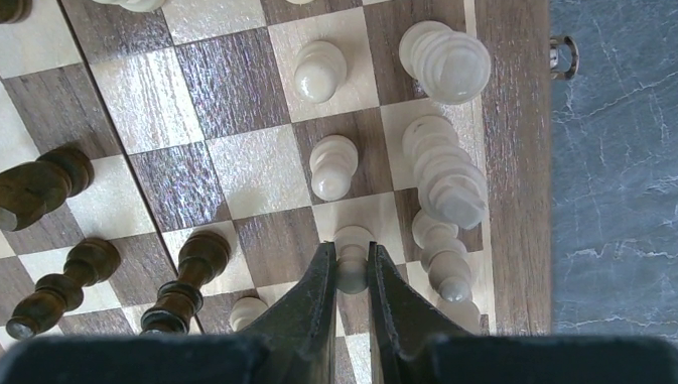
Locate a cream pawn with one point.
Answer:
(353, 264)

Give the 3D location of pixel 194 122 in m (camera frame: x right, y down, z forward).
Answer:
(-0.047, -0.023, 0.147)

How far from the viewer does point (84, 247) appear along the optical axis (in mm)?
161

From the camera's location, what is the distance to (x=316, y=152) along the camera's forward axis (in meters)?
0.14

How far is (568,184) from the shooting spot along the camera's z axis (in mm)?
176

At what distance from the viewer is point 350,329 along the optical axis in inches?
7.05

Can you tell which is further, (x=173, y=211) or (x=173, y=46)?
(x=173, y=211)

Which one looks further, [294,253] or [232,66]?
[294,253]

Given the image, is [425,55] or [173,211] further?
[173,211]

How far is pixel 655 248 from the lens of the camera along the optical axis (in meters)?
0.19

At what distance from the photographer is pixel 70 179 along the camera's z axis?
144 mm

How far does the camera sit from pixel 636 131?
166mm

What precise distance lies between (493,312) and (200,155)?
0.13 metres

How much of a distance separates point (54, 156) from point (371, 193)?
10.5 cm

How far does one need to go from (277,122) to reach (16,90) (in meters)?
0.08

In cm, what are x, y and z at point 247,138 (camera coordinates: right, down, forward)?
(-3.1, -1.8, 14.8)

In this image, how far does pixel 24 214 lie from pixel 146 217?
1.60 inches

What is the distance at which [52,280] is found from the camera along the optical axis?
14.4 cm
